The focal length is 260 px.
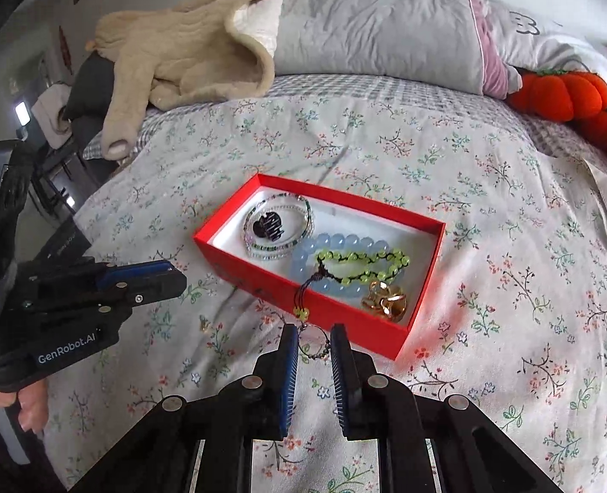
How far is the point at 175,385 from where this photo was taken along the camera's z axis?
0.589 ft

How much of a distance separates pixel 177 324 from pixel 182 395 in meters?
0.068

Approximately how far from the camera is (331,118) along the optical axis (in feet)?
1.317

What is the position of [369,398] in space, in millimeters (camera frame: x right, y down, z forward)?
(20, 45, 68)

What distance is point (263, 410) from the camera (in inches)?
2.57

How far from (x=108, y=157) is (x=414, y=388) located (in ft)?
3.169

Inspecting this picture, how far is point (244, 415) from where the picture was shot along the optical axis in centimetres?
6.0

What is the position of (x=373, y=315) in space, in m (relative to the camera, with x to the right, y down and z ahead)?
(0.039, 0.038, 0.141)

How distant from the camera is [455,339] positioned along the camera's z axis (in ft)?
0.534

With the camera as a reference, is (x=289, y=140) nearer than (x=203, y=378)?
No

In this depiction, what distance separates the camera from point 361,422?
0.199ft

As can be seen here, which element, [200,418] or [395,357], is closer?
[200,418]

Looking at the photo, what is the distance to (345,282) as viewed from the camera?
15.6 centimetres

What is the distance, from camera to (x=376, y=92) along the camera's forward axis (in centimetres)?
45.2

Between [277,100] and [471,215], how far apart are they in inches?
15.58

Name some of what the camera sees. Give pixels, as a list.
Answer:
- beaded ring (314, 342)

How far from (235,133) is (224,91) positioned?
5.02 inches

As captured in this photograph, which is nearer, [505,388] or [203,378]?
[505,388]
